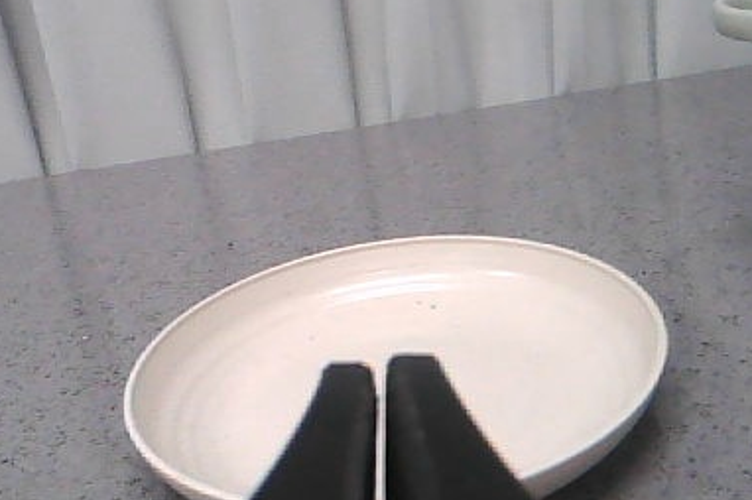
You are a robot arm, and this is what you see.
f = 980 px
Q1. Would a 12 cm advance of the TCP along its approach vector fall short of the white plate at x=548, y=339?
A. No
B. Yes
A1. B.

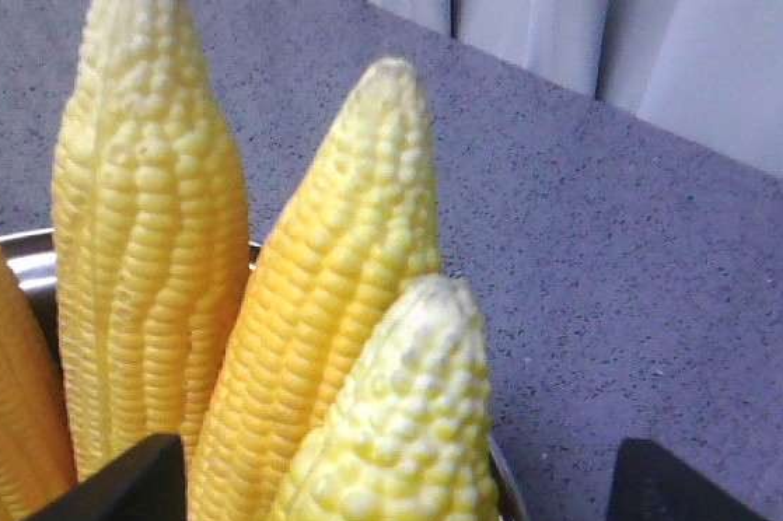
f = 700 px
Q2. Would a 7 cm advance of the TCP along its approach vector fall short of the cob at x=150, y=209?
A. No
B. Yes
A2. A.

